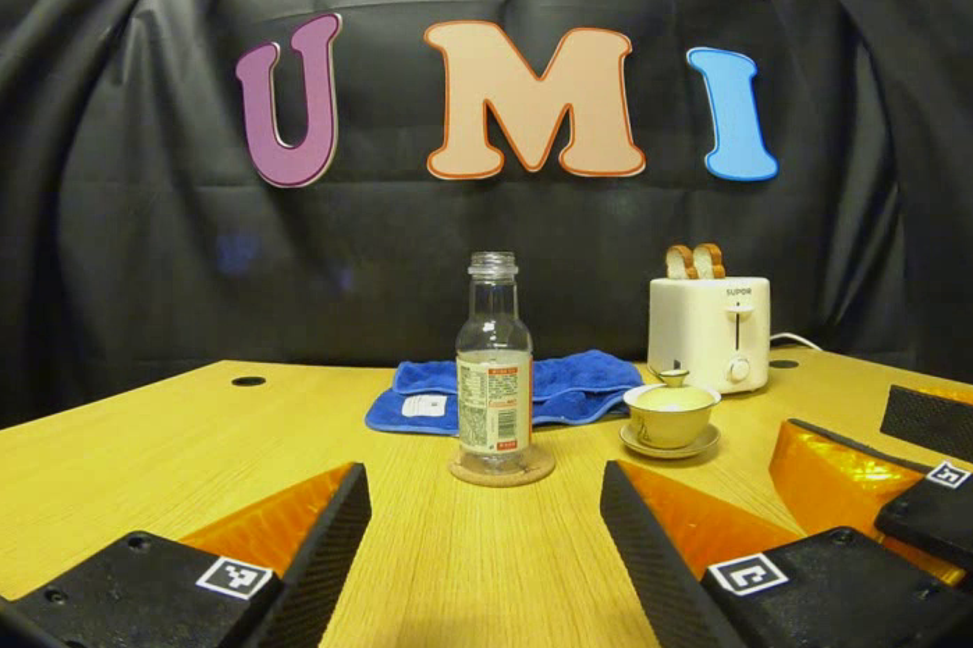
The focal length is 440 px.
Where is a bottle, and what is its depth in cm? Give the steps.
Pixel: (493, 348)
Edges: (457, 362), (531, 362)
Size in the image = 531 - 457 = 74 px
Real size ≈ 5.5 cm
Depth = focal length · real size / size in the image = 440 · 5.5 / 74 = 32.7 cm
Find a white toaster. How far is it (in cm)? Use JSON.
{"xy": [710, 313], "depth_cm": 47.0}
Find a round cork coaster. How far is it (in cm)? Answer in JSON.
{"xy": [536, 459], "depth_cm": 35.3}
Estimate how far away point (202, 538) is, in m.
0.079
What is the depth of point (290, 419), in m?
0.460
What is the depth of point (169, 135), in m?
0.642
